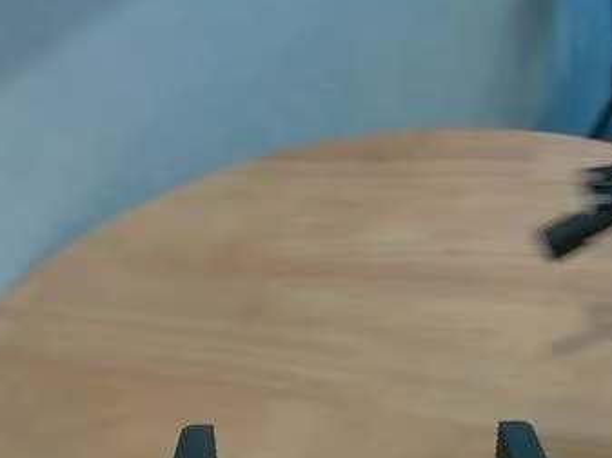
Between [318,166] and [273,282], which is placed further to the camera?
[318,166]

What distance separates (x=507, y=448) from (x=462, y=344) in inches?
8.31

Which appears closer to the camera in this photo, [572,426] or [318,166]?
[572,426]

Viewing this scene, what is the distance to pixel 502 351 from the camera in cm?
35.4

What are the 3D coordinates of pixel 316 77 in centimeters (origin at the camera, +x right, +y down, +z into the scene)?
(1.2, -15.5, 73.4)

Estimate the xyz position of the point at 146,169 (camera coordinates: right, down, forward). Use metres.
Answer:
(-0.129, -0.048, 0.580)

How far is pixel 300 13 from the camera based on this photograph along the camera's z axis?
0.689m

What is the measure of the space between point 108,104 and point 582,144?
336 millimetres

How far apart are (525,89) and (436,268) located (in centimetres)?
91.0

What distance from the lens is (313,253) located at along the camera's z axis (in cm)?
44.3

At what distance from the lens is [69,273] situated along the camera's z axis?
0.492 m

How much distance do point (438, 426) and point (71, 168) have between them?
0.330 meters

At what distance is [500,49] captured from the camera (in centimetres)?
109.6

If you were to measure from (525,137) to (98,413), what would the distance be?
31.8 centimetres

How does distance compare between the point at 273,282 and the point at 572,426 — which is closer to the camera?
the point at 572,426

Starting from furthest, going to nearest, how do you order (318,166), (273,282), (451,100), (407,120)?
(451,100) > (407,120) > (318,166) > (273,282)

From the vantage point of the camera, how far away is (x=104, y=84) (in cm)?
52.9

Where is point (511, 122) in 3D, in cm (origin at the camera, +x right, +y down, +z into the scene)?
(34.7, -17.9, 120.4)

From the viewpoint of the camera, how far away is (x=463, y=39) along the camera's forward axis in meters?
0.987

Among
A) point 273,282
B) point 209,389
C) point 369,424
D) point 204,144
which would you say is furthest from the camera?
point 204,144

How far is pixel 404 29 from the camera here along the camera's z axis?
0.849m

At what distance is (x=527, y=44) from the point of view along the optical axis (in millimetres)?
1182

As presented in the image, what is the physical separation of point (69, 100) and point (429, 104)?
55.5cm
